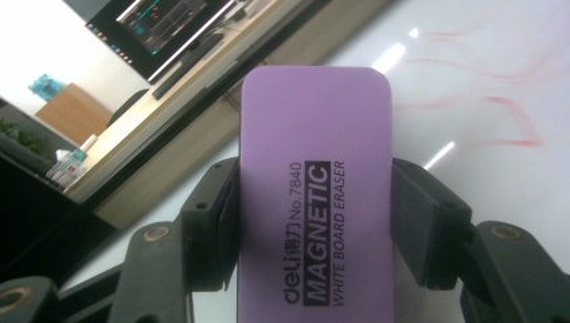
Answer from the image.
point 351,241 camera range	9.1 cm
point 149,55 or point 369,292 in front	point 369,292
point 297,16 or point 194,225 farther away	point 297,16
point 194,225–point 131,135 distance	137.1 cm
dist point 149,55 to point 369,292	180.8 cm
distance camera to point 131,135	127.2 cm
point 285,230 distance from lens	9.3 cm
